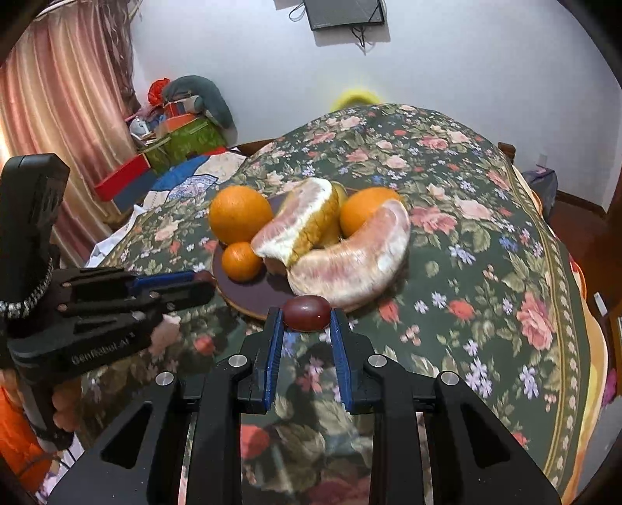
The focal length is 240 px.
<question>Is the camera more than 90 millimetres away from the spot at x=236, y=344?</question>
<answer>yes</answer>
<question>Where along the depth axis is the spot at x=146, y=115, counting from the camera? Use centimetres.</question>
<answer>Its depth is about 129.9 centimetres.</answer>
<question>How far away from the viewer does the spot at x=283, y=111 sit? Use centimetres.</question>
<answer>Close to 132.3 centimetres.</answer>
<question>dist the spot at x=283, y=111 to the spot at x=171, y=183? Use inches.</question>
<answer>Estimated: 34.8 inches.</answer>
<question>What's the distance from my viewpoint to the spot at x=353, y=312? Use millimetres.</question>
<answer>About 176 millimetres.</answer>
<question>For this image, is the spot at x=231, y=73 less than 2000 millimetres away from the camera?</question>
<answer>yes</answer>
